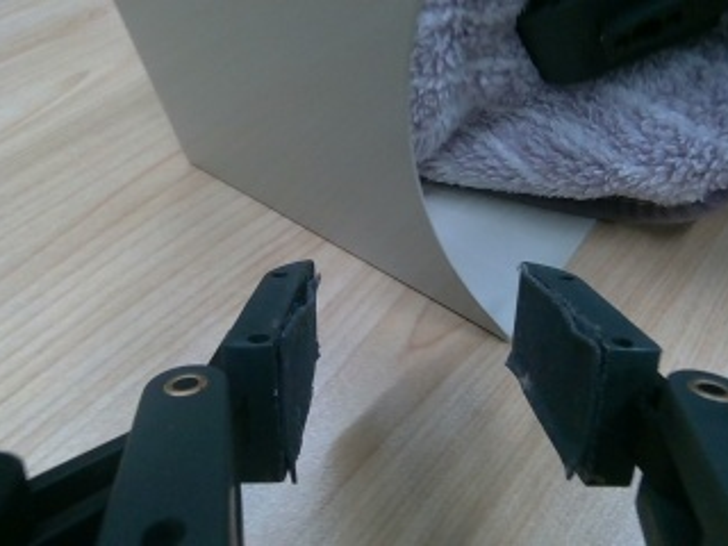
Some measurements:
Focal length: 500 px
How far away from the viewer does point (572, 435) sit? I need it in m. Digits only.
0.077

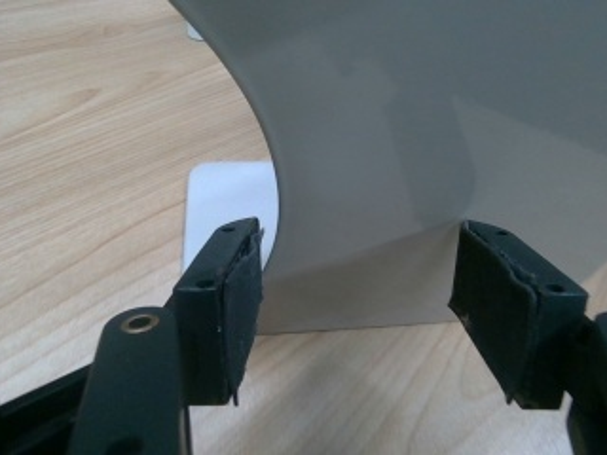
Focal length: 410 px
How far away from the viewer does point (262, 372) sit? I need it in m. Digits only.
0.129

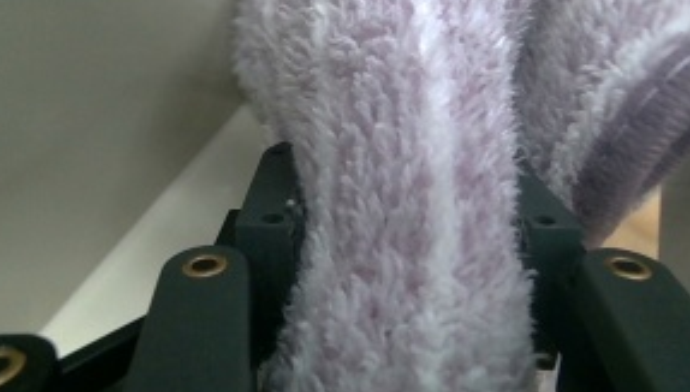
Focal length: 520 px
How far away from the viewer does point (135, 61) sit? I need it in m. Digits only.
0.137

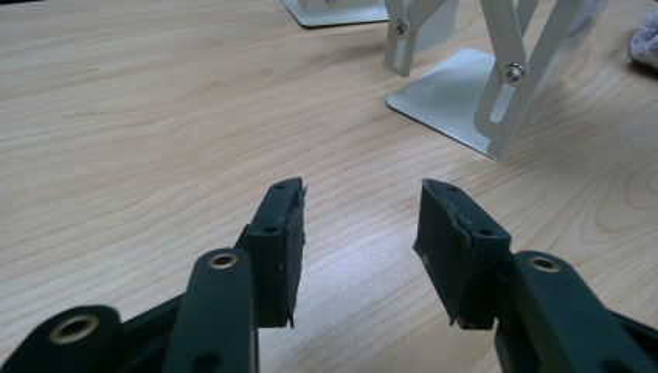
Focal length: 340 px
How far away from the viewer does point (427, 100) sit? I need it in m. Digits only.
0.242

